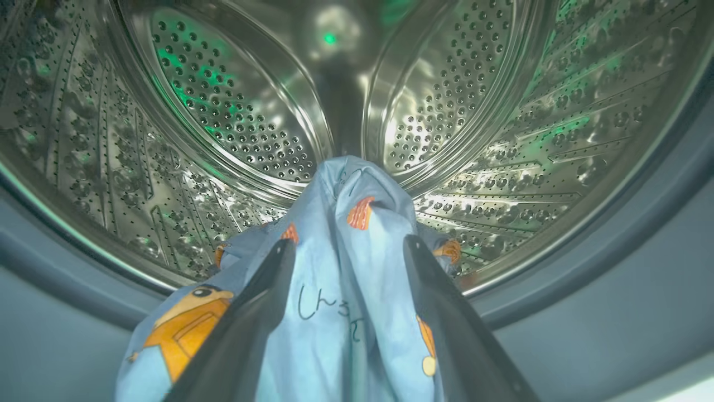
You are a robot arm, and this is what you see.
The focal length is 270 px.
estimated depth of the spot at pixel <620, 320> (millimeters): 125
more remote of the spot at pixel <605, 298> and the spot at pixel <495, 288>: spot at pixel <495, 288>
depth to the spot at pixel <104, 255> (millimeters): 166
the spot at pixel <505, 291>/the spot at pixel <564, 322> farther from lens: spot at pixel <505, 291>
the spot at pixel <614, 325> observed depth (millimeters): 126
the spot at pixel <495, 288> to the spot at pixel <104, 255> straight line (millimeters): 260
